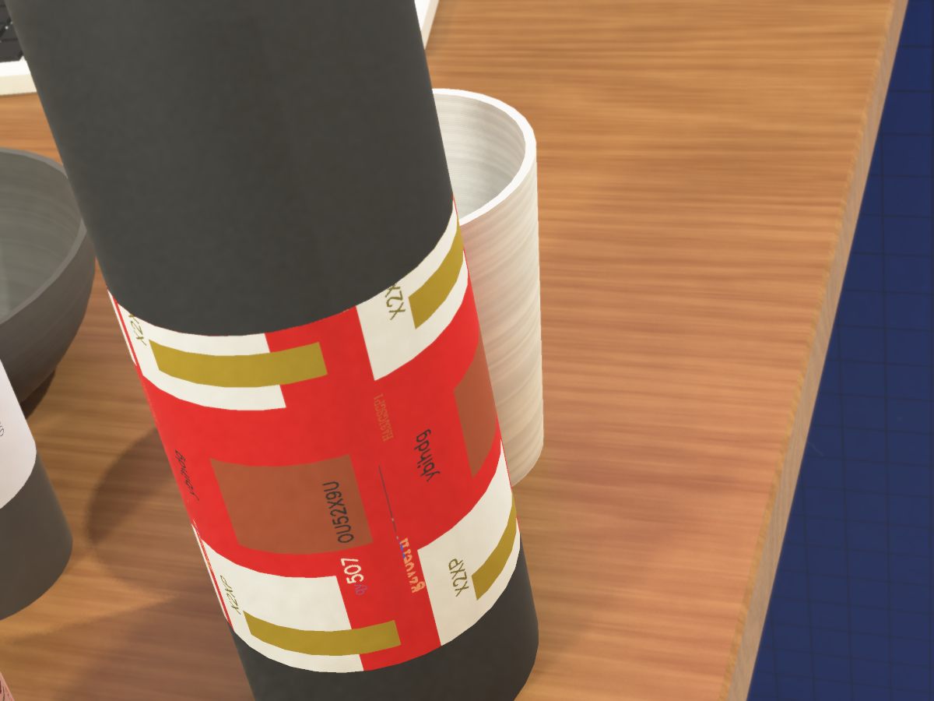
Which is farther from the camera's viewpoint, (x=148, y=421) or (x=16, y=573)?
(x=148, y=421)

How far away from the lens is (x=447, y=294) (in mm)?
418

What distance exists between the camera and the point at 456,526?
44.9 centimetres

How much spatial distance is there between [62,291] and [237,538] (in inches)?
7.63

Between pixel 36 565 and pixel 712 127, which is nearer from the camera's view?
pixel 36 565

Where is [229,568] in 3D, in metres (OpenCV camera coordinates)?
(-0.062, 0.057, 0.455)

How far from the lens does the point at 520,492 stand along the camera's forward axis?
0.567 m

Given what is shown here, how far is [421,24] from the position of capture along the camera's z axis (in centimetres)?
80.8

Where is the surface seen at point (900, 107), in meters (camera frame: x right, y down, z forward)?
(0.237, -0.132, 0.947)

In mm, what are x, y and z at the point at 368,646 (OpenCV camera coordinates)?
(-26, 78, 457)

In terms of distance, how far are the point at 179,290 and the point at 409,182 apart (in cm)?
5.7

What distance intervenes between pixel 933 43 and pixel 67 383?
0.507 meters

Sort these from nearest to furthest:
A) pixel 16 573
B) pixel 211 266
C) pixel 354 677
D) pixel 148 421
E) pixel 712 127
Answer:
pixel 211 266
pixel 354 677
pixel 16 573
pixel 148 421
pixel 712 127

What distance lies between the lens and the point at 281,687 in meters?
0.479

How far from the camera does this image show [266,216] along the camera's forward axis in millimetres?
374

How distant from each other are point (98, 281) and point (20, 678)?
212mm

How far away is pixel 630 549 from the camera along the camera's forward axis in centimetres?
53.8

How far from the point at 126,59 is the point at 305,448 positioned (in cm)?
10.8

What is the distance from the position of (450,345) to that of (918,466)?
2.445ft

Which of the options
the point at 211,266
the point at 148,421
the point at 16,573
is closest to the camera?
the point at 211,266

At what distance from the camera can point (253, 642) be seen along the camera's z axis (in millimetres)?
473

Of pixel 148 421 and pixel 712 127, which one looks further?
pixel 712 127

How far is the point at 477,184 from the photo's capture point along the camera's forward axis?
22.04 inches
